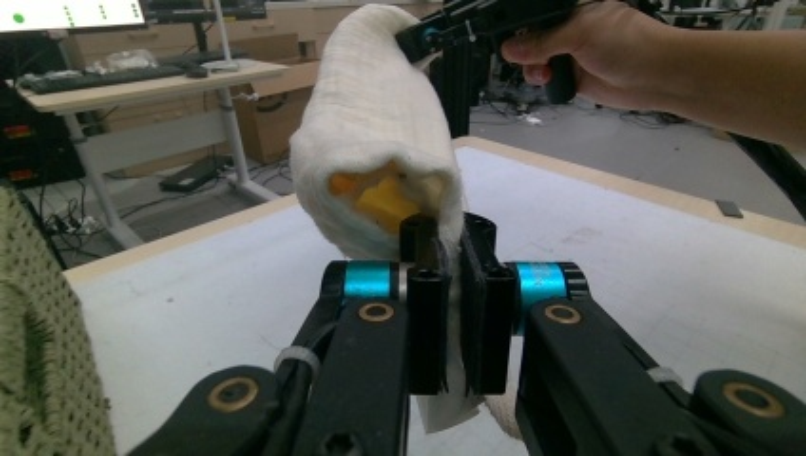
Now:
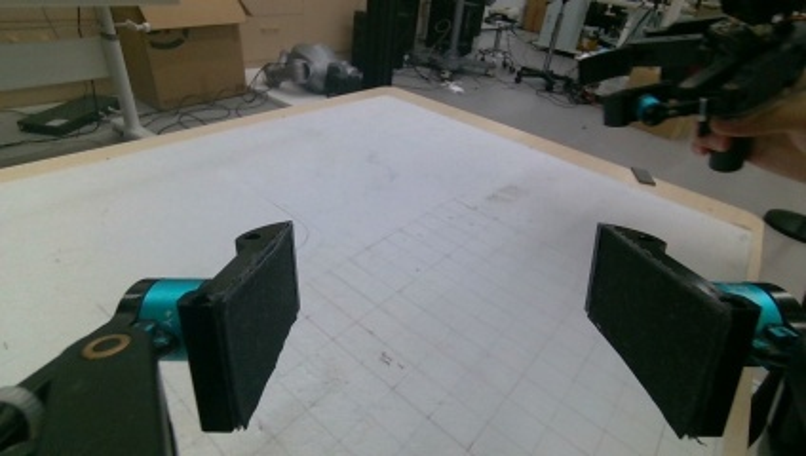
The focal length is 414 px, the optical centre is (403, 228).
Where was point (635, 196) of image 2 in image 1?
[717, 231]
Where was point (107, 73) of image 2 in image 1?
[225, 138]
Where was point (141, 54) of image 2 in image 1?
[250, 118]
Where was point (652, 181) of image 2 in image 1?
[740, 213]
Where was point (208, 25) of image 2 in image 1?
[303, 88]
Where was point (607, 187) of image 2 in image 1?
[685, 223]
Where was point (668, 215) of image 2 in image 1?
[752, 250]
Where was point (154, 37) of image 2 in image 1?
[260, 102]
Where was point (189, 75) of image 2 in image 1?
[287, 131]
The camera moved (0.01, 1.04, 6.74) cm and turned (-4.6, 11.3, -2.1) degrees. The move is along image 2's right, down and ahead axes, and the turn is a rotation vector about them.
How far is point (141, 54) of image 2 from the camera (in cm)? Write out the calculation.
In image 1: (250, 118)
Lens distortion: small
With the camera's turn undone = (250, 118) rotated by (4.6, -11.3, 2.1) degrees = (148, 60)
Disparity in x = 148 - 141 = 7 px, too small to triangulate
Depth ≈ 200.5 cm
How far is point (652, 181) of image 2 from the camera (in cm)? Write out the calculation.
In image 1: (740, 213)
Lens distortion: small
With the camera's turn undone = (740, 213) rotated by (4.6, -11.3, 2.1) degrees = (624, 193)
Disparity in x = 624 - 652 = -28 px
Pixels from centre = 624 - 403 = 221 px
Depth = (focal length × move right - pixels from centre × move ahead) / disparity = (414 × 0.01 - 221 × 6.74) / (-28) = (4.14 - 1489.54) / (-28) = -1485.4 / (-28) = 53.1 cm
